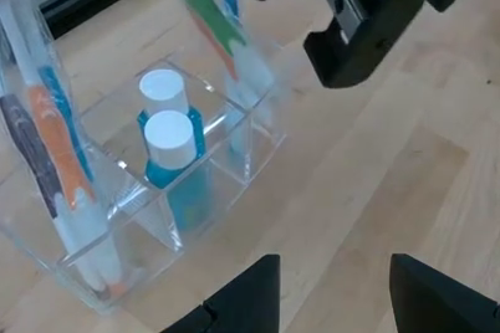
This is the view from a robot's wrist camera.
(1) How far left or right of the fingertips is the toothbrush at (15, 114)? Use centimetres. Positive means right.
Solution: -13.1
(2) From the tips of the fingers, how far forward along the approach axis is the toothbrush at (15, 114)? Use centimetres.
Solution: 7.7
